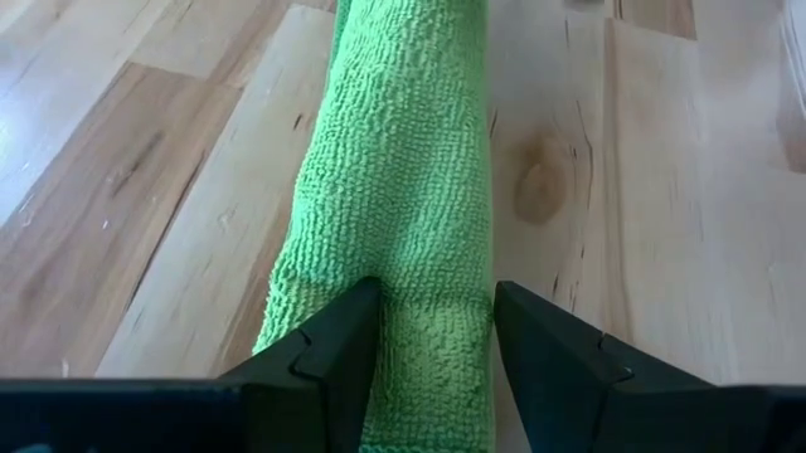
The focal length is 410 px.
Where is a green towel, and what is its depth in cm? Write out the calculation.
Position in the image: (393, 213)
Edge pixels: (290, 225), (490, 225)
Apparent span = 490 − 290 = 200 px
Real span ≈ 5.5 cm
Distance = focal length × real span ÷ apparent span = 410 × 5.5 ÷ 200 = 11.3 cm
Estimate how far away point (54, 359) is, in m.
0.12
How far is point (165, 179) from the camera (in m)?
0.14
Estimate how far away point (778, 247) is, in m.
0.15
